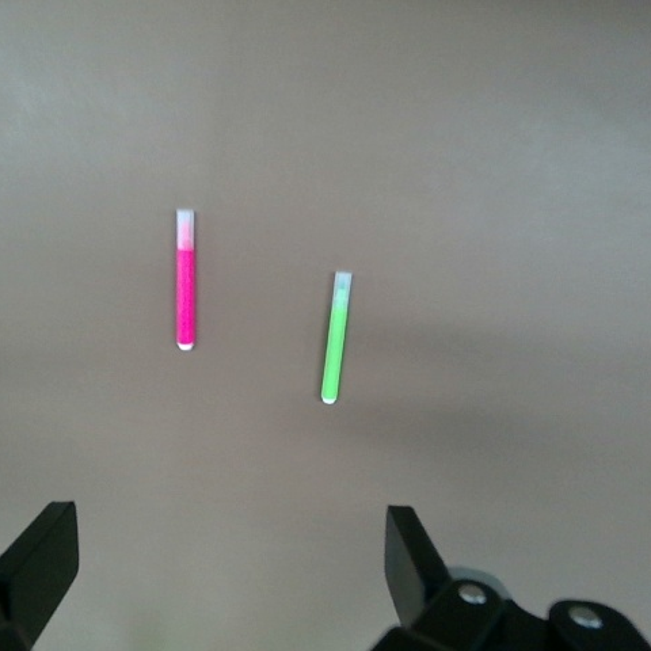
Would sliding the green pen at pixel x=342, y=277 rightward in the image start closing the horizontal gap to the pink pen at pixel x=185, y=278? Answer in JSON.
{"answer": "no"}

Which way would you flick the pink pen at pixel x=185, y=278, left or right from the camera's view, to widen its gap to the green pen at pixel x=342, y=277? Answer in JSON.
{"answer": "left"}

